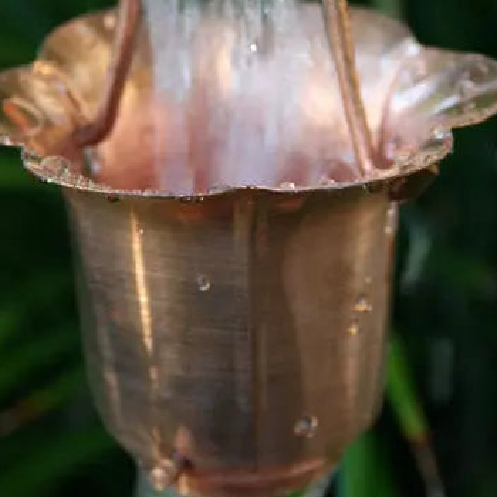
Depth reading at the copper funnel near (230, 261)?
[1] 14.5 inches [2] 26.0 inches [3] 4.5 inches [4] 8.1 inches
[1] 14.5 inches
